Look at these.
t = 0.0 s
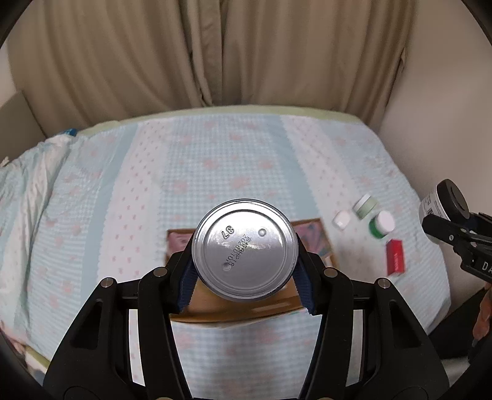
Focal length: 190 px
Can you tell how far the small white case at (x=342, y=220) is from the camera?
About 431 mm
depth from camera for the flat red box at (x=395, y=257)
About 341 mm
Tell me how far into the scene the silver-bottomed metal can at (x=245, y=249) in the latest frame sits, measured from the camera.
About 94 mm
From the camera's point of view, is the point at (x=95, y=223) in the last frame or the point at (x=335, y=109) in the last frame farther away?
The point at (x=335, y=109) in the last frame
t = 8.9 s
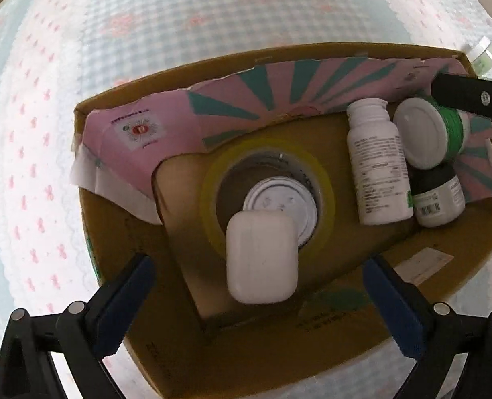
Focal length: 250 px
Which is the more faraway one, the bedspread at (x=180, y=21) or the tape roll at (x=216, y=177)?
The bedspread
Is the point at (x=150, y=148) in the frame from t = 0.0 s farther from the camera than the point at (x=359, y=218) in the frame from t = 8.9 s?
Yes
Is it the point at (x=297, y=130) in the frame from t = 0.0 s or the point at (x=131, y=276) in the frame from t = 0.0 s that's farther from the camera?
The point at (x=297, y=130) in the frame from t = 0.0 s
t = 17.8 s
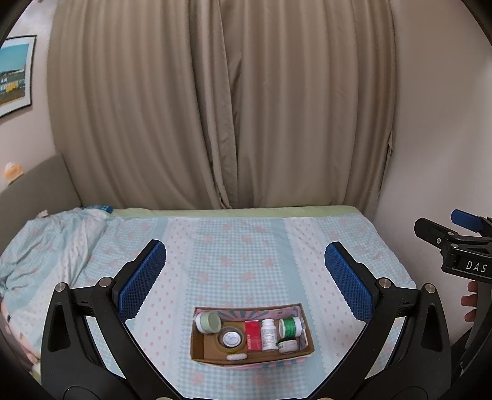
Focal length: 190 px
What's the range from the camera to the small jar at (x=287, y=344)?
About 363 mm
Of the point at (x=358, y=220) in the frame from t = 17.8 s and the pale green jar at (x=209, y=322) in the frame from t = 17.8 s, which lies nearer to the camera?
The pale green jar at (x=209, y=322) in the frame from t = 17.8 s
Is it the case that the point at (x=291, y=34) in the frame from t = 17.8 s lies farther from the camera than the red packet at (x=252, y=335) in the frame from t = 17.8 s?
Yes
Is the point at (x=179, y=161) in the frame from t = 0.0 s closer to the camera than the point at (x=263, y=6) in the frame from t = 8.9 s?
No
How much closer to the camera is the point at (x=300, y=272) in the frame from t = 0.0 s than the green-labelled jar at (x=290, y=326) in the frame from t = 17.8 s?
322 mm
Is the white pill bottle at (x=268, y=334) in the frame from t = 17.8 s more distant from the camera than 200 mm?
Yes
